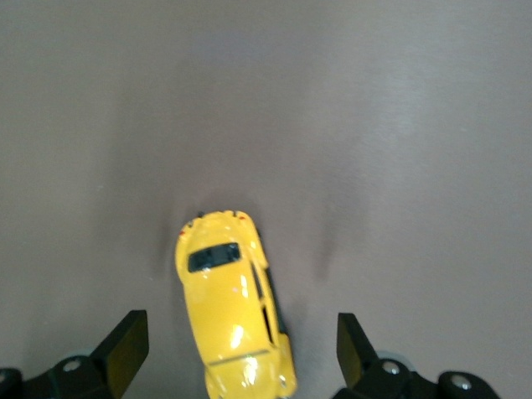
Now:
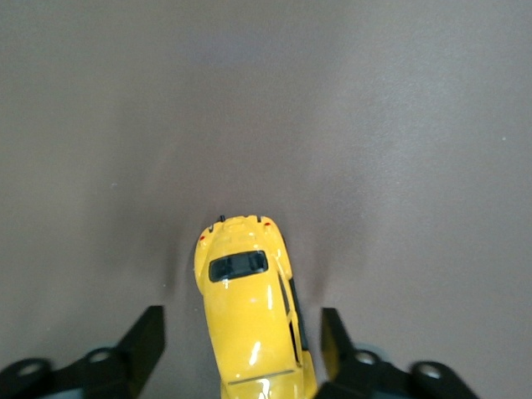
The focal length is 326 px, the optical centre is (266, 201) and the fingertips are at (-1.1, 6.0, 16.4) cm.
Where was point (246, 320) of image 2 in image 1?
[223, 306]
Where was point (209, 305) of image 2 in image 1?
[188, 294]
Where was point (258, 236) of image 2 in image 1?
[233, 230]
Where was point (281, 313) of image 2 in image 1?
[254, 298]
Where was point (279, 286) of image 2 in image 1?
[252, 274]
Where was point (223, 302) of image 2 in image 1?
[201, 290]
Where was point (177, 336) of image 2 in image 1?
[164, 323]
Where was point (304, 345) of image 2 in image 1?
[281, 329]
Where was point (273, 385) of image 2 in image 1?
[250, 365]
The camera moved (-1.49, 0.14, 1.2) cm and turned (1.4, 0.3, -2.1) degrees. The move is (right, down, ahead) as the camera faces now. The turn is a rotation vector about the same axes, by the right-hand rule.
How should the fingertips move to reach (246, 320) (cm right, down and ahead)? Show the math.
Same point in image 1: (223, 306)
Lens distortion: small
Without the rotation = (223, 306) rotated by (-1.4, -0.3, 2.1) degrees = (217, 313)
Disparity in x = 217 - 246 = -29 px
Pixels from centre = 217 - 266 = -49 px
Depth = (focal length · move right - pixels from centre · move ahead) / disparity = (326 · (-1.49) - (-49) · 1.2) / (-29) = (-485.74 - (-58.8)) / (-29) = -426.94 / (-29) = 14.7 cm
Right of the camera = (x - centre x) · depth / focal length = (246 - 266) · 14.7 / 326 = -0.9 cm
Down from the camera = (y - centre y) · depth / focal length = (320 - 201) · 14.7 / 326 = 5.4 cm
From the fingertips = (right, down, depth) - fingertips = (-0.9, 5.4, 14.7) - (-1.1, 6.0, 16.4) = (0.2, -0.6, -1.7) cm
Between the fingers? yes
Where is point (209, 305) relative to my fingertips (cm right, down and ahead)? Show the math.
Same point in image 1: (188, 294)
Lens distortion: small
Without the rotation = (188, 294) rotated by (-1.4, -0.3, 2.1) degrees = (182, 300)
Disparity in x = 182 - 209 = -27 px
Pixels from centre = 182 - 266 = -84 px
Depth = (focal length · move right - pixels from centre · move ahead) / disparity = (326 · (-1.49) - (-84) · 1.2) / (-27) = (-485.74 - (-100.8)) / (-27) = -384.94 / (-27) = 14.3 cm
Right of the camera = (x - centre x) · depth / focal length = (209 - 266) · 14.3 / 326 = -2.5 cm
Down from the camera = (y - centre y) · depth / focal length = (305 - 201) · 14.3 / 326 = 4.6 cm
From the fingertips = (right, down, depth) - fingertips = (-2.5, 4.6, 14.3) - (-1.1, 6.0, 16.4) = (-1.4, -1.4, -2.1) cm
Between the fingers? maybe
